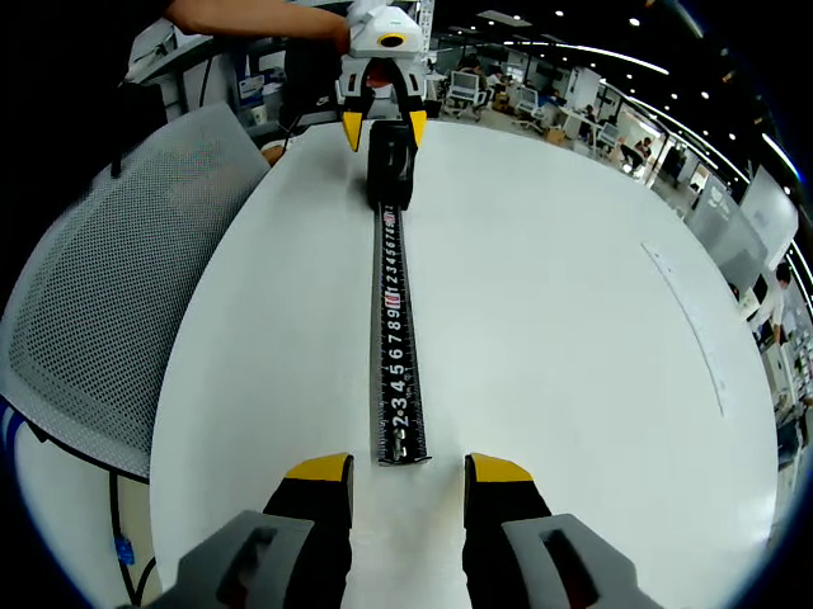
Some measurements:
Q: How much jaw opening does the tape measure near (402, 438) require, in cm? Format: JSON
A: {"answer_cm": 2.5}
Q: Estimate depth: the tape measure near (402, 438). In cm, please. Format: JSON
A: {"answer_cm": 12.4}
